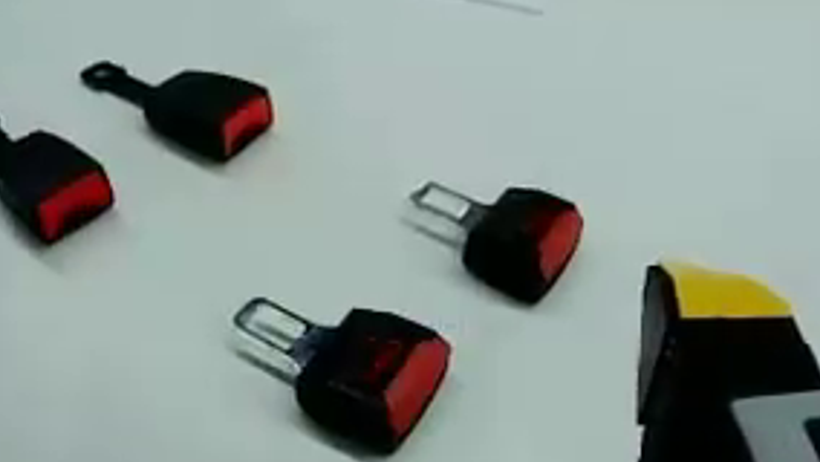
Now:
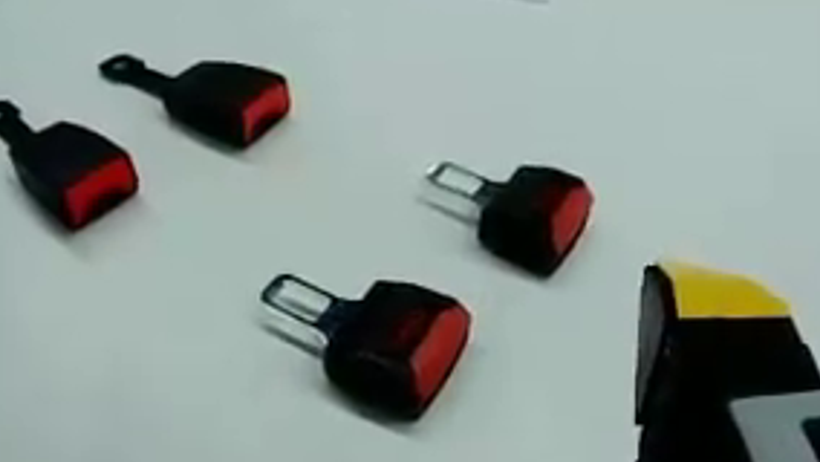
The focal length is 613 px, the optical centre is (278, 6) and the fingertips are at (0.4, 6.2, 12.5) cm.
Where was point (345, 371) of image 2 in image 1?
[318, 402]
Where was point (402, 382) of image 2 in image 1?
[376, 417]
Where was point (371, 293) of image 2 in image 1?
[347, 320]
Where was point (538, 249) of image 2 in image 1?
[525, 275]
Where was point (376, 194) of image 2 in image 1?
[359, 213]
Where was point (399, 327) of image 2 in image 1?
[375, 358]
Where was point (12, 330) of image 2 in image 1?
out of view
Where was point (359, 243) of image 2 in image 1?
[338, 265]
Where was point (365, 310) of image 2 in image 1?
[340, 337]
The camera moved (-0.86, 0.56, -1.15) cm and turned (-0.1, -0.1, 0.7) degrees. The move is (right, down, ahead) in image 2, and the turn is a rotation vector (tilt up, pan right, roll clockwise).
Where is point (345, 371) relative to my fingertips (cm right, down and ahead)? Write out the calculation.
In image 1: (318, 402)
Lens distortion: too large to triangulate
Estimated depth: about 20.7 cm
Right of the camera: about 2.6 cm
Down from the camera: about 14.3 cm
Offset = (right, down, depth) - fingertips = (2.6, 14.3, 20.7) - (0.4, 6.2, 12.5) = (2.2, 8.1, 8.2) cm
Between the fingers? no
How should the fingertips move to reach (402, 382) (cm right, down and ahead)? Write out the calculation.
In image 1: (376, 417)
Lens distortion: too large to triangulate
Estimated depth: about 19.2 cm
Right of the camera: about 4.6 cm
Down from the camera: about 13.9 cm
Offset = (right, down, depth) - fingertips = (4.6, 13.9, 19.2) - (0.4, 6.2, 12.5) = (4.2, 7.7, 6.7) cm
Between the fingers? no
